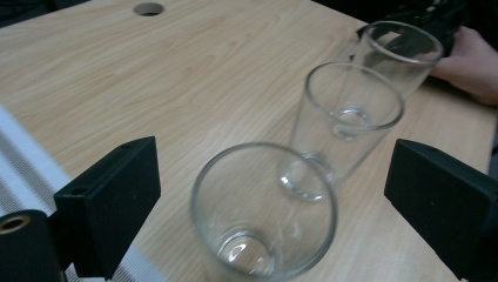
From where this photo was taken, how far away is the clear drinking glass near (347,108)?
8.5in.
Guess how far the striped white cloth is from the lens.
8.7in.
